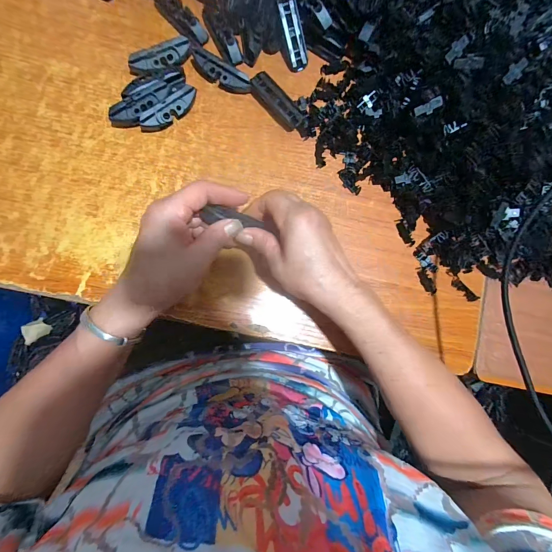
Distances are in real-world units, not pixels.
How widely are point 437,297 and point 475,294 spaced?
1.86 inches

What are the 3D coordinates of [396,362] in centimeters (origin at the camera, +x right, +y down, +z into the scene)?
(10.6, 7.6, 26.6)

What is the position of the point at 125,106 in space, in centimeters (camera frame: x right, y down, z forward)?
(-15.9, -17.9, 32.1)

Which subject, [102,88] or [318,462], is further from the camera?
[102,88]

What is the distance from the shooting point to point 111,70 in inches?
13.61

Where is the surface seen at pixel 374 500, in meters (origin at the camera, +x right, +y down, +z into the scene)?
(0.065, 0.150, 0.203)

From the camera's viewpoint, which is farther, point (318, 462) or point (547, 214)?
point (547, 214)

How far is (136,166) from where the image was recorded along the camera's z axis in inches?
13.37

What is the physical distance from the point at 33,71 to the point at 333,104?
1.103ft

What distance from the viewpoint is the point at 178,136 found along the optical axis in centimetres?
34.8

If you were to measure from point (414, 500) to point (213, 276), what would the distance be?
263 mm

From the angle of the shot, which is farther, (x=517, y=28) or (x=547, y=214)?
(x=547, y=214)

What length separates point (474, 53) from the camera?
29.5 cm

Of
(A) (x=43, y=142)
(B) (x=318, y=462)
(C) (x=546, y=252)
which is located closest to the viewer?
(B) (x=318, y=462)

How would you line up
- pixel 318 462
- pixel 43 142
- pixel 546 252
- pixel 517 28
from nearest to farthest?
pixel 318 462 → pixel 517 28 → pixel 43 142 → pixel 546 252

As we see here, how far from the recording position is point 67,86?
338 millimetres

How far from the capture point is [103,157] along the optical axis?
0.337m

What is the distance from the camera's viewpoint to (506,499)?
24.9 centimetres

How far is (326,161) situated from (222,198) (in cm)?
15.5

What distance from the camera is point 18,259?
1.043 ft

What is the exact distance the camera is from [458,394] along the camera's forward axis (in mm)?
278

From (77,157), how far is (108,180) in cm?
4.1

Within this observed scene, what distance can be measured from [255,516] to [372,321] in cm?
16.5
